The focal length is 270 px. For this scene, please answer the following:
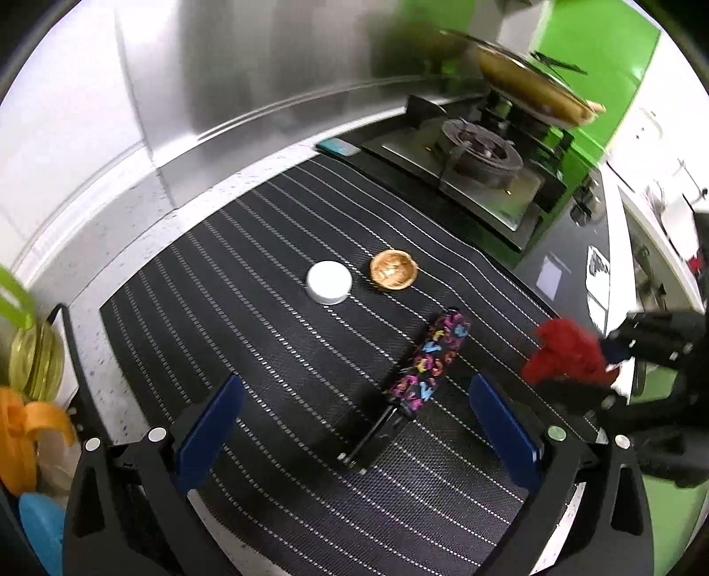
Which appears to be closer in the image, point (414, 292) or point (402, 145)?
point (414, 292)

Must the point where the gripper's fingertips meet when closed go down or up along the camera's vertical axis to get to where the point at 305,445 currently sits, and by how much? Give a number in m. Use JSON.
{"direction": "down", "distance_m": 0.057}

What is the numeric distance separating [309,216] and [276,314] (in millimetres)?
104

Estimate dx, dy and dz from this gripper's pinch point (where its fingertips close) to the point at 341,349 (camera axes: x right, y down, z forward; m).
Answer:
(-0.010, 0.000, 0.055)

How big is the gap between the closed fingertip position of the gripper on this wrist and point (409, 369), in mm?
46

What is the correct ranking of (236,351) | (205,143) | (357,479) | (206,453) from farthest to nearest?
(205,143) → (236,351) → (357,479) → (206,453)

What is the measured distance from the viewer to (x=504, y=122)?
1.017ft

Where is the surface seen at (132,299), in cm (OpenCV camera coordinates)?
(-20.0, 0.0, 18.1)

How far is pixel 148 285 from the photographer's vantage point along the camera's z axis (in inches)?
7.47

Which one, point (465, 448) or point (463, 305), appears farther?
point (463, 305)

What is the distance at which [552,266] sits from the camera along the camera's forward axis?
248mm

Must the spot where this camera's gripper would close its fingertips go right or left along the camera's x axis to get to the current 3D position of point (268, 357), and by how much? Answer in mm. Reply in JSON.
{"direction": "left", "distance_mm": 60}

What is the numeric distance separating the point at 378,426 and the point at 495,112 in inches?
27.59

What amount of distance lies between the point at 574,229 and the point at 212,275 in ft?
1.501

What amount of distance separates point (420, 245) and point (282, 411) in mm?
179

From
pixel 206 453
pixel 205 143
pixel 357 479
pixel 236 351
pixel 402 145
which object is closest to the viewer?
pixel 206 453

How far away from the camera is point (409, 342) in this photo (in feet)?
0.633

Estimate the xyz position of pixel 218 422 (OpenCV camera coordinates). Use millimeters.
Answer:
(-49, 44, 81)

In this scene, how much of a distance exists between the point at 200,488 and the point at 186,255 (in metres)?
0.191

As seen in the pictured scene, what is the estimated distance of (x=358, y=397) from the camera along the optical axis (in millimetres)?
171

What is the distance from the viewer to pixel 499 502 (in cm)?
13.8

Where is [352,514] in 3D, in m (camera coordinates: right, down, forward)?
(-0.003, 0.135, 0.132)

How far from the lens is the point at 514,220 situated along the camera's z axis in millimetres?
264

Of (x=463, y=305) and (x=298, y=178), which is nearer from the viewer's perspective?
(x=463, y=305)

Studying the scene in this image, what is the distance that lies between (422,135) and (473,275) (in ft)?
0.766

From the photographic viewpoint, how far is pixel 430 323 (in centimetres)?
20.2

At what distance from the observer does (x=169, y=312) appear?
7.14 inches
